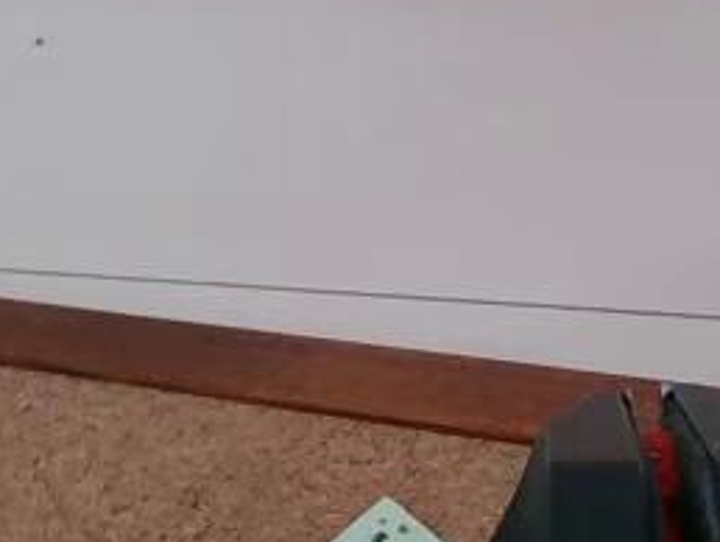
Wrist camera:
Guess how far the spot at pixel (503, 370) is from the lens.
about 196 mm
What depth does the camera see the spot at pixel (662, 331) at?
about 216 mm
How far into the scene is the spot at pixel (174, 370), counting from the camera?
about 216 mm
